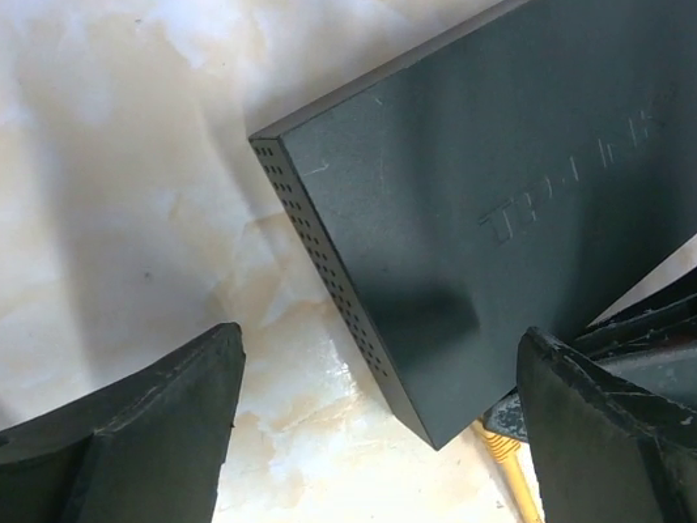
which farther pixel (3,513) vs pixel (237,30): pixel (237,30)
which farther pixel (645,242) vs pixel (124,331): pixel (645,242)
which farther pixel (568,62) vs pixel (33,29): pixel (568,62)
